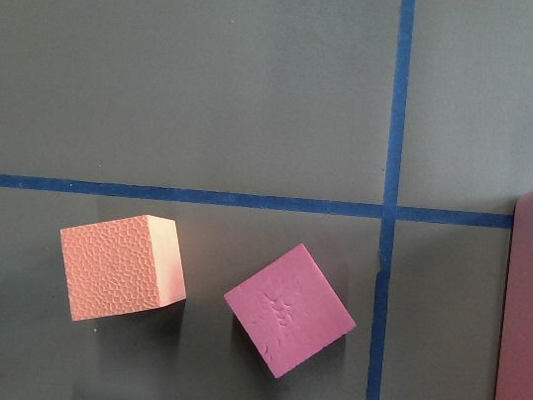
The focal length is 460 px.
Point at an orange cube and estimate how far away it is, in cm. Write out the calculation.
Pixel: (123, 262)
Edge pixels: (67, 274), (179, 257)
Size in pixels = sqrt((179 - 67)^2 + (274 - 257)^2) = 113 px
True size ≈ 7.8 cm
Distance = focal length * true size / size in pixels = 460 * 7.8 / 113 = 31.8 cm
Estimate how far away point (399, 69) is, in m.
0.34
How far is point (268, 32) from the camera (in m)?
0.35
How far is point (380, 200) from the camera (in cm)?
33.6
